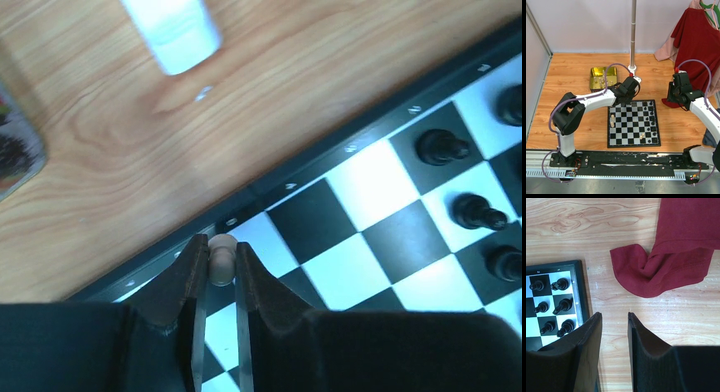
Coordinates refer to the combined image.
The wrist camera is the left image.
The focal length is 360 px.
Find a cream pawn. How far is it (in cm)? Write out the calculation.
Location: (223, 248)
Edges: (223, 234), (223, 285)
Size in pixels = 285 − 234 = 51 px
Real size ≈ 2.0 cm
Distance = focal length × real size ÷ size in pixels = 360 × 2.0 ÷ 51 = 14.1 cm
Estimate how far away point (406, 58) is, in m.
0.168
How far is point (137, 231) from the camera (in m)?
0.198
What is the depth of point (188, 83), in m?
0.180
